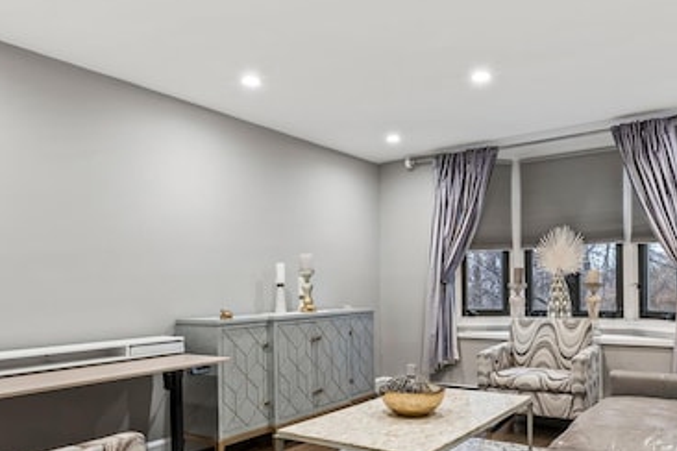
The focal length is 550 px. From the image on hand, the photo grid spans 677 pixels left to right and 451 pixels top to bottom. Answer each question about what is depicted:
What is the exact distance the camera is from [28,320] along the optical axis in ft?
10.3

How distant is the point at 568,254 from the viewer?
472cm

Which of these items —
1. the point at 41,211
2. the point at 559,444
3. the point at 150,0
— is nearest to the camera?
the point at 559,444

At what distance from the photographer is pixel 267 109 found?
4.33 m

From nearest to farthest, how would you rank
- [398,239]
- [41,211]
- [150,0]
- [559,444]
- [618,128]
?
[559,444], [150,0], [41,211], [618,128], [398,239]

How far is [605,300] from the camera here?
4.74 m

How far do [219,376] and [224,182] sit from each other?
154cm

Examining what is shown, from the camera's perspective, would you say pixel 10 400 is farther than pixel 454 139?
No

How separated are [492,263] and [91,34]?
3929mm

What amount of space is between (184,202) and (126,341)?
42.8 inches

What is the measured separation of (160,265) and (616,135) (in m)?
3.69

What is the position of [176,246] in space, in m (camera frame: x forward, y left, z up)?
(3.95, 1.13, -0.16)

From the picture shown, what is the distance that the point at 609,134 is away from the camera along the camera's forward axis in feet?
15.4

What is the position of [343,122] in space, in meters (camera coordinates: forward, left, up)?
(4.67, -0.05, 0.83)

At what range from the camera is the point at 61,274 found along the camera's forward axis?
3306 millimetres

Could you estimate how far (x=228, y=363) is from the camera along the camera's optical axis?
365 centimetres

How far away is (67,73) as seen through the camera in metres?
3.48

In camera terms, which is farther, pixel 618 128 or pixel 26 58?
pixel 618 128

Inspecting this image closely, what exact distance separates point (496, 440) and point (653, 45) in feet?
9.10

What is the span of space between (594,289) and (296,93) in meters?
2.98

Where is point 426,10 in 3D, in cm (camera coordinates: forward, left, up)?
(279, -44, 104)

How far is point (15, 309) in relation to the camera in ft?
10.1

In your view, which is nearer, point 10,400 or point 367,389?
point 10,400
